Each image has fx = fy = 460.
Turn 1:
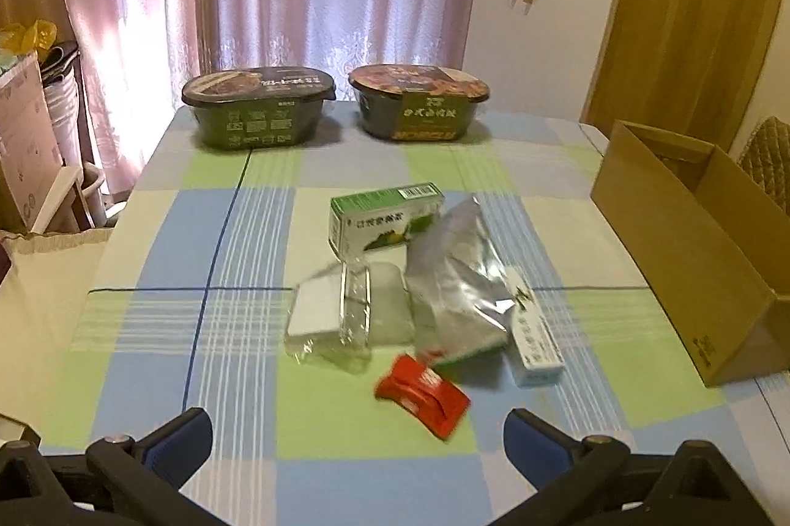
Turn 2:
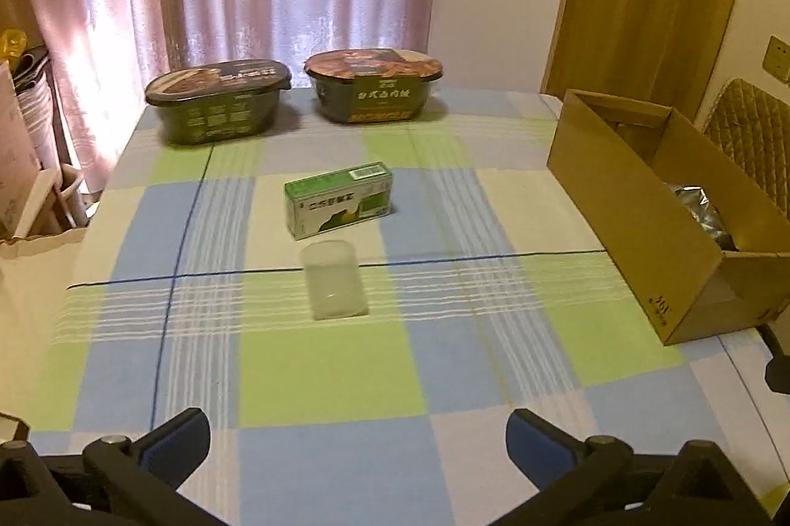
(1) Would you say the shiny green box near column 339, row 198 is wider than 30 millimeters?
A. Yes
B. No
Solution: A
